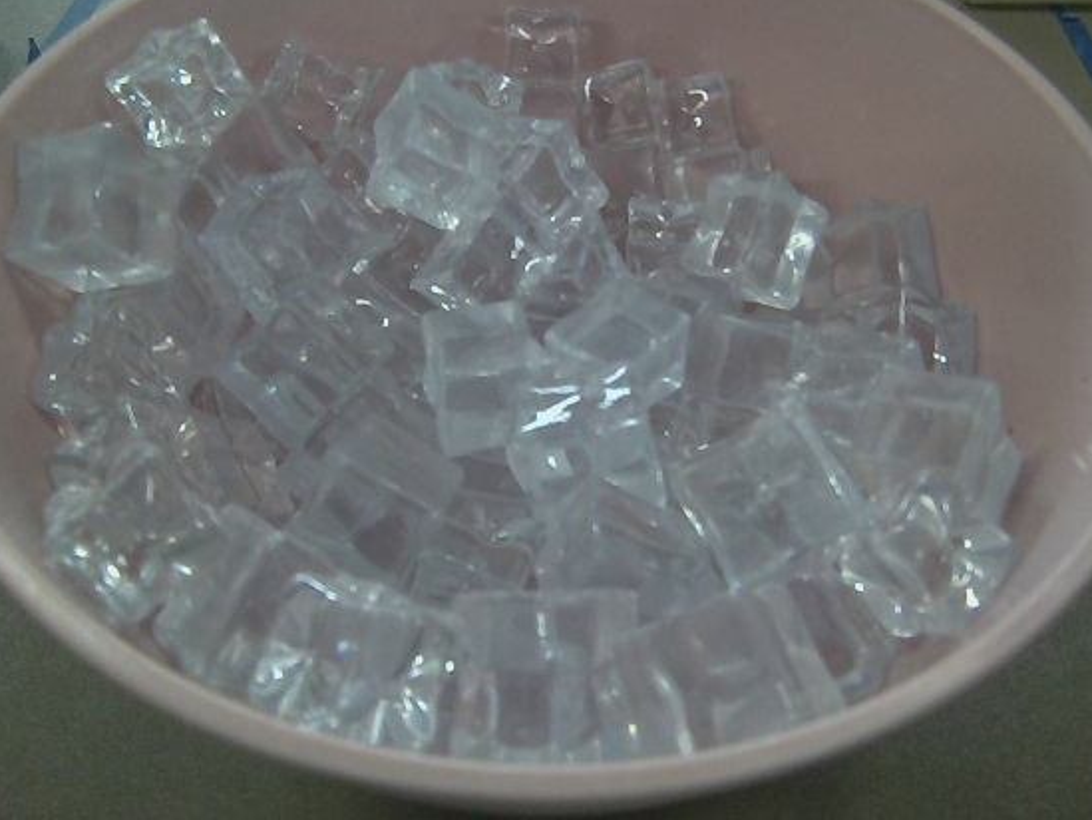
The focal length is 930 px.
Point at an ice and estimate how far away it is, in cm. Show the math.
Position in the image: (92, 227)
Endpoints: (84, 290), (109, 125)
Span in the image = √((109 − 84)² + (290 − 125)²) = 167 px
Real span ≈ 3.0 cm
Depth = focal length × real span ÷ span in the image = 930 × 3.0 ÷ 167 = 16.7 cm
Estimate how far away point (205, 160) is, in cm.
19.3
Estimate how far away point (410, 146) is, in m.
0.201
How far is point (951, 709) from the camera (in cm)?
20.1
